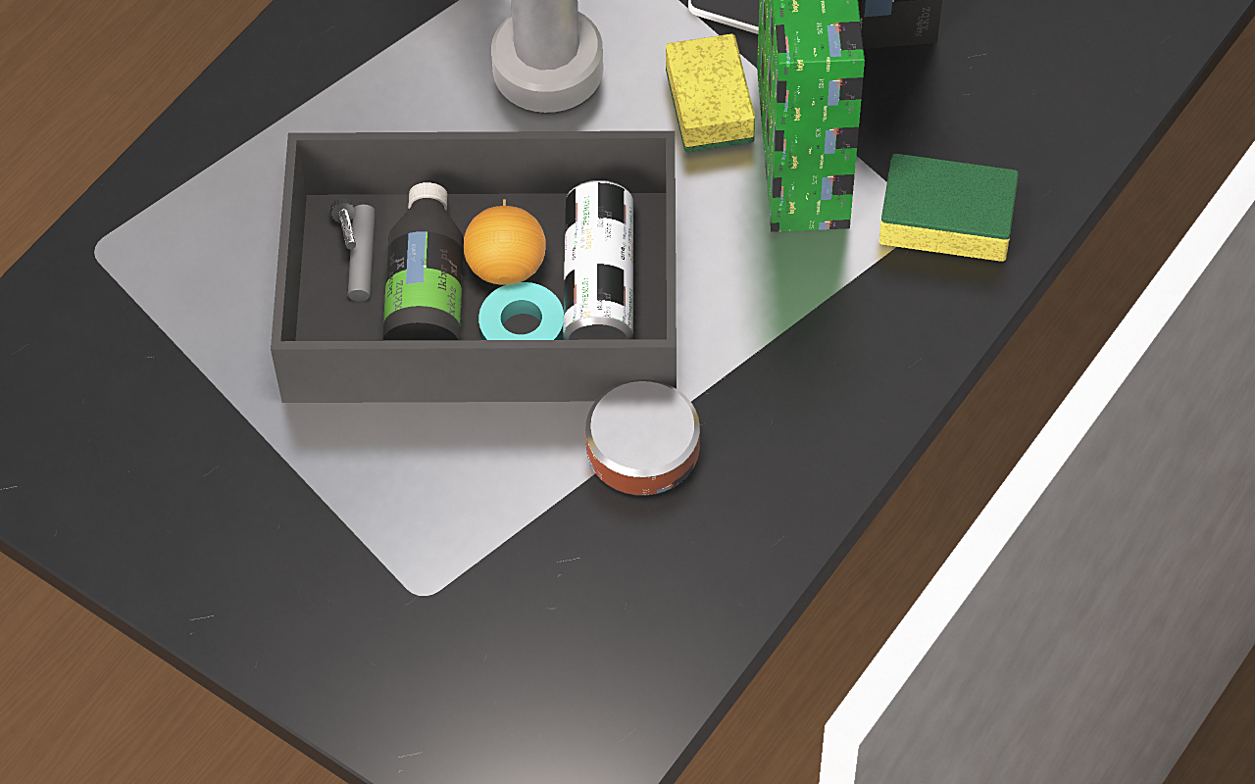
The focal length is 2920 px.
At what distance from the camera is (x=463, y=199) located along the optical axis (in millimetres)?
2316

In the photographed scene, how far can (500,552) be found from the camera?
2.150 m

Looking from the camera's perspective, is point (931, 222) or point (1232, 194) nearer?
point (1232, 194)

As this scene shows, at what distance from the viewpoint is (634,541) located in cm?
215.4

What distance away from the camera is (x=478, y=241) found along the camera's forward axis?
221.4 cm

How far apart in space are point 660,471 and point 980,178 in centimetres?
36.3

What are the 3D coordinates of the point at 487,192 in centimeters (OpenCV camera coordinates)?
(-11.1, -15.8, 231.7)

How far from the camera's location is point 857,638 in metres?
2.871

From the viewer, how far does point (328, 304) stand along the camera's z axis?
7.430 feet

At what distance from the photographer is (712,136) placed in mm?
2328

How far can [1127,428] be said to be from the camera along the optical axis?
5.455 feet

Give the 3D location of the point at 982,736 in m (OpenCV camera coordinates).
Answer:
(0.216, 0.209, 1.773)

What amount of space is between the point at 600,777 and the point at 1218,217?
2.159ft

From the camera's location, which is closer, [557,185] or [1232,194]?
[1232,194]

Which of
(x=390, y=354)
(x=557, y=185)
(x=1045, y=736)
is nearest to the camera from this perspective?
(x=1045, y=736)

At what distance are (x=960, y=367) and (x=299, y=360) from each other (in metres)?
0.502

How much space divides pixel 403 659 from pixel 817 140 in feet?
1.633

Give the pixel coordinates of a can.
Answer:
[598,263]
